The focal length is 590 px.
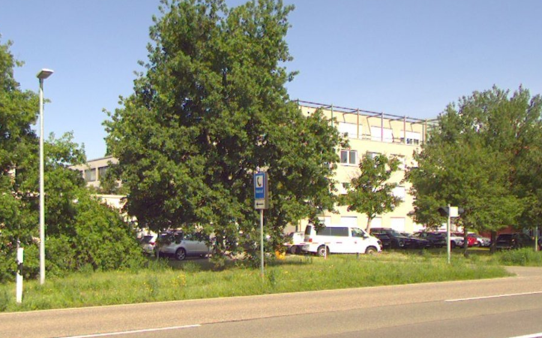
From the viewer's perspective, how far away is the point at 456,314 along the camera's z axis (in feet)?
30.9

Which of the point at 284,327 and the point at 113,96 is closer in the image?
the point at 284,327

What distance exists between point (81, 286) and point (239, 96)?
11.0 metres

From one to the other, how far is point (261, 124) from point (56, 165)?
294 inches

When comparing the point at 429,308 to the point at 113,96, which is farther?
the point at 113,96

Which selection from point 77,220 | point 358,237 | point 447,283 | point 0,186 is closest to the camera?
point 447,283

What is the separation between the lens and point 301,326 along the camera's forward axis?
8.23 meters

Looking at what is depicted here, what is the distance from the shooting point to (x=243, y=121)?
22605 mm

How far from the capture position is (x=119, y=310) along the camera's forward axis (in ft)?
31.1

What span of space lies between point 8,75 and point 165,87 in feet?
19.4

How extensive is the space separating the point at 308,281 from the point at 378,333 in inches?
273

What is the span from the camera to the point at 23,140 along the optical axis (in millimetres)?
21622

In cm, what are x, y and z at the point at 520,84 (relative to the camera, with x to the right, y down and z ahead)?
(1815, -589, 4891)

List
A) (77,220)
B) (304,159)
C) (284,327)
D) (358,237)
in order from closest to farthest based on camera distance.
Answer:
1. (284,327)
2. (77,220)
3. (304,159)
4. (358,237)

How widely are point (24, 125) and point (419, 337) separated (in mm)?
18883

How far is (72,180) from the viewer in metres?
22.7

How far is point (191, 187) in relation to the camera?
21.1 m

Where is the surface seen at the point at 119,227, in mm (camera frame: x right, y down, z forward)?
(-5575, 2042, 21104)

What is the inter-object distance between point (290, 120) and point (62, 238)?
10181 millimetres

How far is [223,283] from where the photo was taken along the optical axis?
13.1 metres

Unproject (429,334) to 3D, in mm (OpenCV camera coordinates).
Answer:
(1954, 2018, 7845)

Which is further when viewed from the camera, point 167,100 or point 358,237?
point 358,237

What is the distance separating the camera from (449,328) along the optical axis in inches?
326
